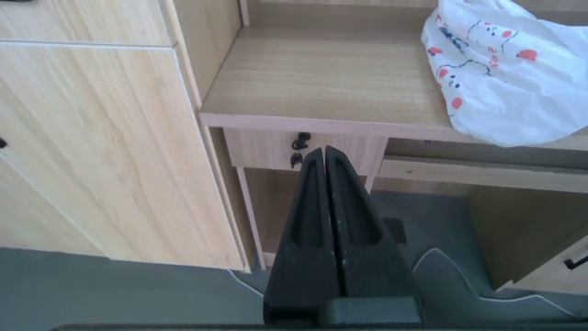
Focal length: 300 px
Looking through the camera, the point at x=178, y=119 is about 45.3 cm away.
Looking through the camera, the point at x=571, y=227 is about 67.8 cm away.
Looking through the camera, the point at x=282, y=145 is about 49.6 cm away.
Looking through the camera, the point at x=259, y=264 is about 95.1 cm away.
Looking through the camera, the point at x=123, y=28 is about 35.5 cm away.
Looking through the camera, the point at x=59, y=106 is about 45.3 cm away.
